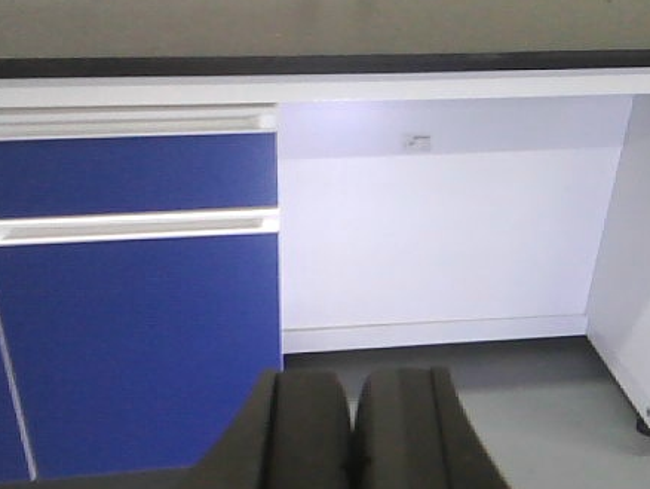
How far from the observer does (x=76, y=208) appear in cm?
96.7

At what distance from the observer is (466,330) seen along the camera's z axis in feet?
5.210

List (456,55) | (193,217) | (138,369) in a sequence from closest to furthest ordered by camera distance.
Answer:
(456,55), (193,217), (138,369)

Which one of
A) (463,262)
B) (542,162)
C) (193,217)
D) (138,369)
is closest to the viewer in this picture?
(193,217)

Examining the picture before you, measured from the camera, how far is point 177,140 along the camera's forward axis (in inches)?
37.02

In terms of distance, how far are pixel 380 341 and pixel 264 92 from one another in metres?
0.802

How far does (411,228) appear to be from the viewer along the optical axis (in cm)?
144.5

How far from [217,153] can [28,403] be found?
48.1cm

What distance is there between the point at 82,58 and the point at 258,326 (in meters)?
0.450

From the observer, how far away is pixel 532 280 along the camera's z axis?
1544 millimetres

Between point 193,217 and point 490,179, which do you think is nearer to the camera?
point 193,217

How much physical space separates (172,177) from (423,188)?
0.587 m

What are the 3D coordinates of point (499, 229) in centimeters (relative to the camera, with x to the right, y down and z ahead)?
(35.3, -3.0, 147.1)

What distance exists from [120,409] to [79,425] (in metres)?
0.067

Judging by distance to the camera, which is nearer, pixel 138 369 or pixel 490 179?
pixel 138 369

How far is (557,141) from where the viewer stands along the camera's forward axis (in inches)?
54.45

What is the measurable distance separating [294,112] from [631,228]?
674mm

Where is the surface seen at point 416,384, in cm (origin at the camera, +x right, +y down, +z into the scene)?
(1.3, 2.0, 10.7)

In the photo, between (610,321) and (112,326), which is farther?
(610,321)

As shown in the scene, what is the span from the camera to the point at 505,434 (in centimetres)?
138.9

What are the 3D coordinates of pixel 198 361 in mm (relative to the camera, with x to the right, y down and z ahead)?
(-191, 176, 1108)

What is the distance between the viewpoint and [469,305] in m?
1.558

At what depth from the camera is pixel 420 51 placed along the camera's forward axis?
2.921ft
